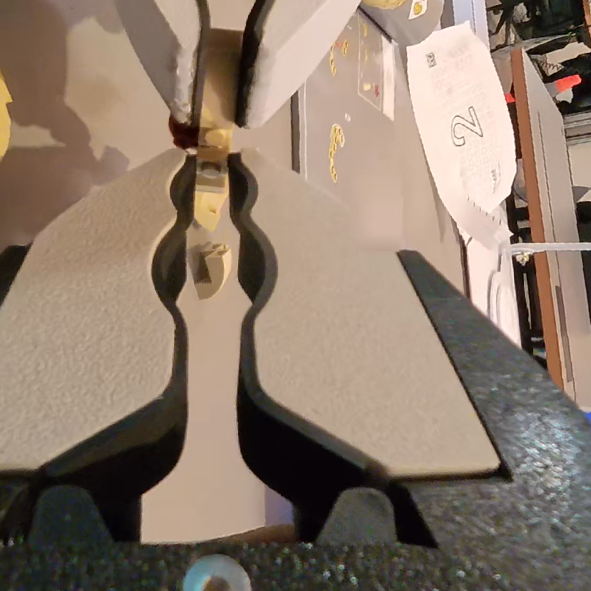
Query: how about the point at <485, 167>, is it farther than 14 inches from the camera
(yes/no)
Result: yes
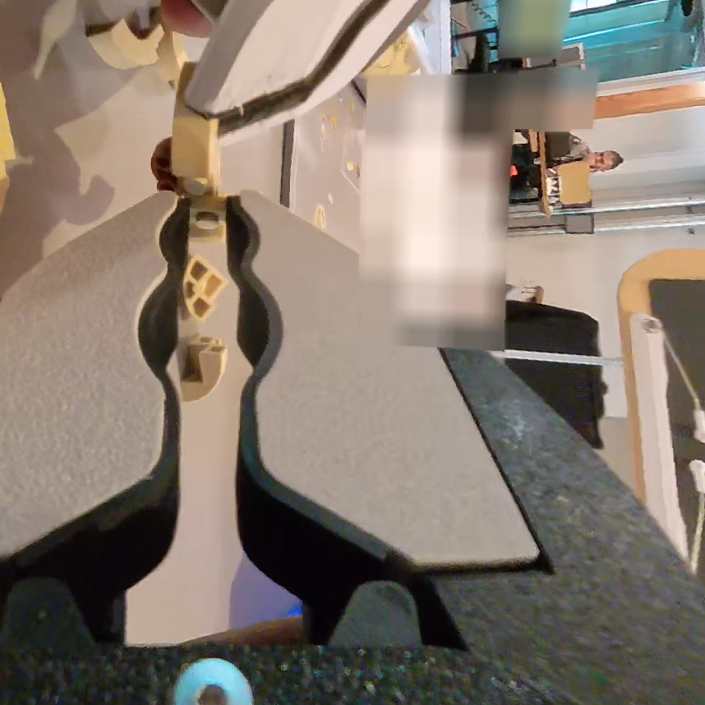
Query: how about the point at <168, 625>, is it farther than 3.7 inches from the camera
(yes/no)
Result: yes
